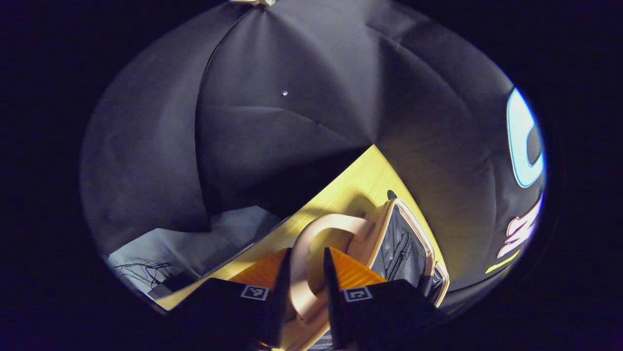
What distance separates pixel (388,265) from the camera? Give it in centimetres.
about 17.6 cm
Tell me the distance between pixel (399,150) and pixel (256,276). Give it in centimetres.
about 40.9 cm
How far off is pixel (256,276) from whoever took this picture? Give it in centimetres.
about 7.3 cm
I'd like to know the distance between pixel (361,221) and pixel (415,97). Give it in centimetres.
about 29.5 cm
Which is further into the scene, pixel (399,150) or pixel (236,268)?
pixel (399,150)
Which is the more faraway one, pixel (415,97) or pixel (258,153)?
pixel (258,153)
Estimate how far pixel (258,153) lies from pixel (236,268) in the physical scene. Give it in centimetres.
about 29.8 cm
